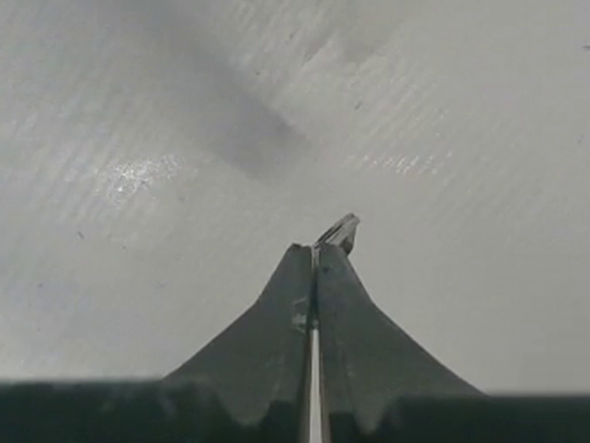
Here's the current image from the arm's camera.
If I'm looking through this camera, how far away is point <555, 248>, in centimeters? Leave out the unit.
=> 27.4
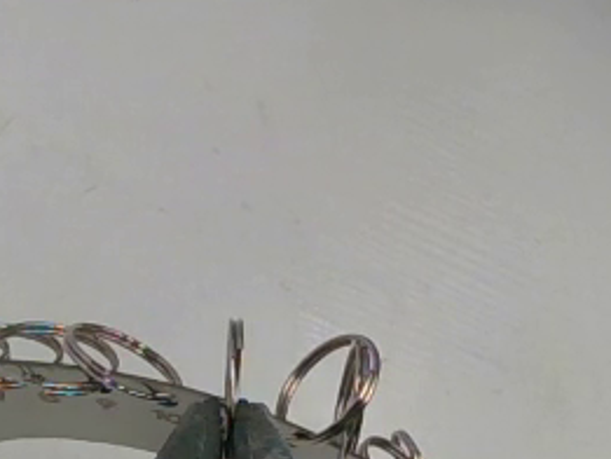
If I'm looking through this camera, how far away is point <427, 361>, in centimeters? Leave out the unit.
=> 30.9
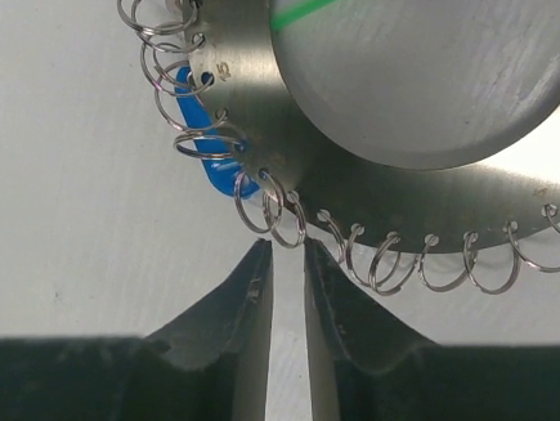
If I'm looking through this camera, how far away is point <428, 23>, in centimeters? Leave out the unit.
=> 14.0
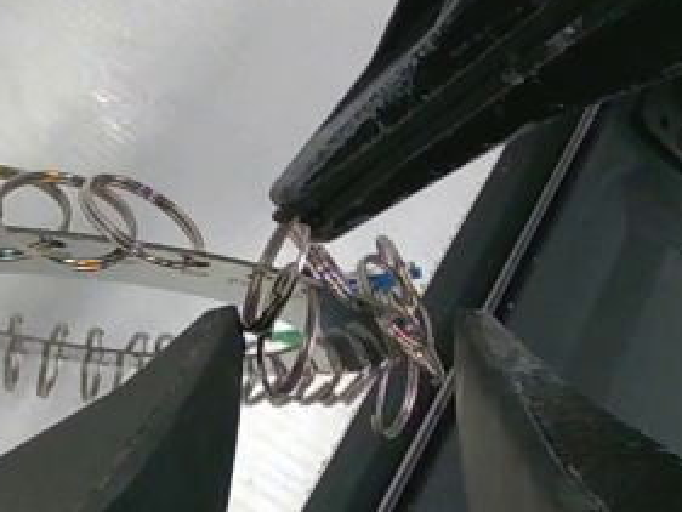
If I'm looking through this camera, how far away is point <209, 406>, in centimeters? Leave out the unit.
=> 11.5
